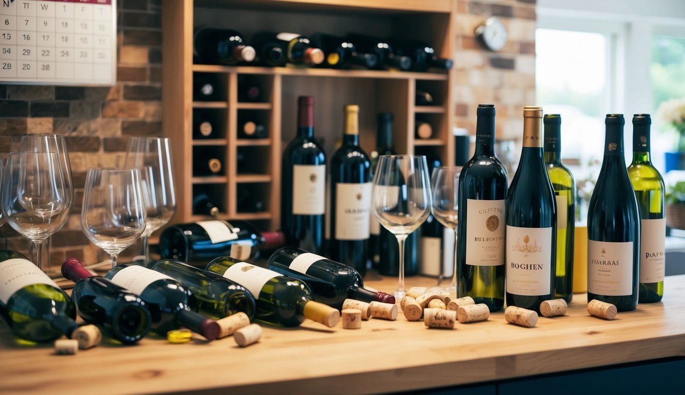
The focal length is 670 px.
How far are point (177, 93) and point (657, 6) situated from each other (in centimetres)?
290

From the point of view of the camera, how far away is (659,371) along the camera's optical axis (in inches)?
41.7

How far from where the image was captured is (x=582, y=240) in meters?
1.32

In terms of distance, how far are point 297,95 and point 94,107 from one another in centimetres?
55

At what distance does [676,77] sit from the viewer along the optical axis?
3785mm

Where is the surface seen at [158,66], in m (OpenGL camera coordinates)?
(-0.50, 0.36, -1.84)

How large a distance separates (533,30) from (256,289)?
6.00 feet

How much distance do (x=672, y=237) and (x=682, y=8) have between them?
1340 mm

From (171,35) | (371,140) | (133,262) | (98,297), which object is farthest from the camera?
(371,140)

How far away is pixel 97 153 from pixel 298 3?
667 millimetres

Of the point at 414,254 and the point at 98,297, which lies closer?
the point at 98,297

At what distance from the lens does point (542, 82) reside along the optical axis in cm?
352

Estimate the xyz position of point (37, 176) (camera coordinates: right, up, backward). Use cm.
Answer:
(-54, 4, -119)

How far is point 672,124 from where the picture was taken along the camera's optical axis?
3.23 meters

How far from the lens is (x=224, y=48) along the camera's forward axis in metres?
1.64

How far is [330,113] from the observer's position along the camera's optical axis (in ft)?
6.52

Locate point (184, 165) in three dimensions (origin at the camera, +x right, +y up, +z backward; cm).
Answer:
(-38, 8, -162)

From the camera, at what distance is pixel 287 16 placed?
1918 mm

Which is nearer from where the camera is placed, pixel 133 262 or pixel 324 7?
pixel 133 262

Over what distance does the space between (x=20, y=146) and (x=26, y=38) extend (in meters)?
0.38

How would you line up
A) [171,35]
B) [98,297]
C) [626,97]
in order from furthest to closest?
[626,97]
[171,35]
[98,297]

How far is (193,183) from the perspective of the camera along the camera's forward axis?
1.76 m
